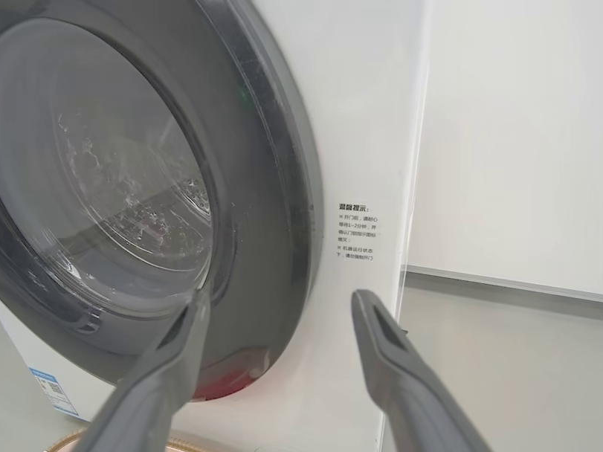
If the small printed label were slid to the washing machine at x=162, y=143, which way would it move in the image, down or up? up
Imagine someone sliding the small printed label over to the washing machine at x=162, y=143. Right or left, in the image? left
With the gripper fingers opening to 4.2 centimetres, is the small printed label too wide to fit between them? no
